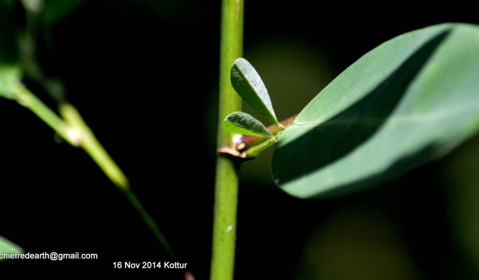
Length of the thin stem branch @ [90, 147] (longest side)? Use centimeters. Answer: It's 3.6 cm long.
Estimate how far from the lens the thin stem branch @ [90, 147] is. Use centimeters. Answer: Its depth is about 6.1 cm.
